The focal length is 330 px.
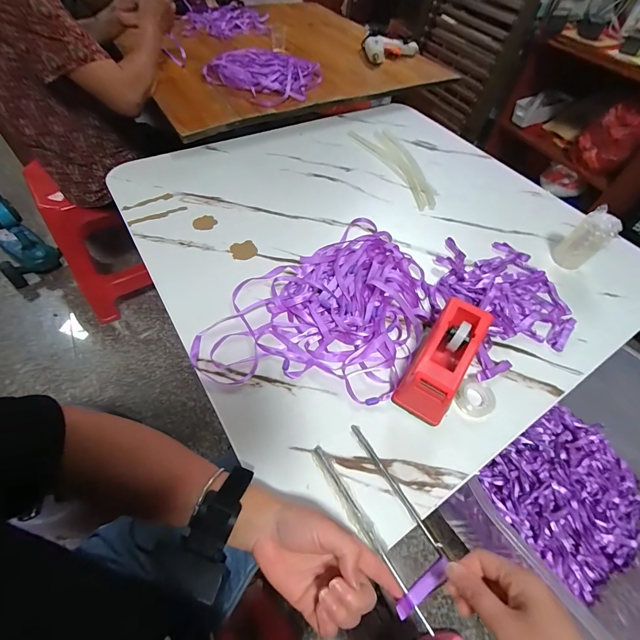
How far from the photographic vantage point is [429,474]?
36.5 centimetres

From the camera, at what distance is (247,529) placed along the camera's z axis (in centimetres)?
29.5

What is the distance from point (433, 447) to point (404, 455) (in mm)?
37

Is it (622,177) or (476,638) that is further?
(622,177)

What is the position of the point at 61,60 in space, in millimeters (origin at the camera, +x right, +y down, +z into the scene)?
(-536, -538, 678)

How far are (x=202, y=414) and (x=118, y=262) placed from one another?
2.933ft

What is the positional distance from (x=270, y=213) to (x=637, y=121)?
4.754 ft

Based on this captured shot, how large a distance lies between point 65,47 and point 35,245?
3.270 ft

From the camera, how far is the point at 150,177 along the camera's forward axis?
0.657 meters

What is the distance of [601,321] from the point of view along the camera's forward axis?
519 mm

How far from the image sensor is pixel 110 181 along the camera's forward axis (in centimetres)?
64.7

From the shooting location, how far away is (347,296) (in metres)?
0.465

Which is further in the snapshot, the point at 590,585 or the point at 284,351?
the point at 590,585

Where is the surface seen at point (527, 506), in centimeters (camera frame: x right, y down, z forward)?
(39.3, 35.3, 62.0)

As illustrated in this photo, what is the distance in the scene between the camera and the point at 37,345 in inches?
49.23

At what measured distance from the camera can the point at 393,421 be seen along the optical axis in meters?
0.396

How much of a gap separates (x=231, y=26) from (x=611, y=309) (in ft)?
4.397

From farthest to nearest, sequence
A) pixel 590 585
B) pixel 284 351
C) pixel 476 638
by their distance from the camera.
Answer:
pixel 476 638 → pixel 590 585 → pixel 284 351

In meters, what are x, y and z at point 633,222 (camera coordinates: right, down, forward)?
(1.407, -0.438, 1.470)

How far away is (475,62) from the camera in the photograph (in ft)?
5.451

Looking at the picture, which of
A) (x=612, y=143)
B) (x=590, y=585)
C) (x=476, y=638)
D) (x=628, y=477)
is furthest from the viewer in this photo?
(x=612, y=143)

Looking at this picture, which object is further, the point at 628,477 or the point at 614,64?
the point at 614,64

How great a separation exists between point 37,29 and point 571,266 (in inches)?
44.02
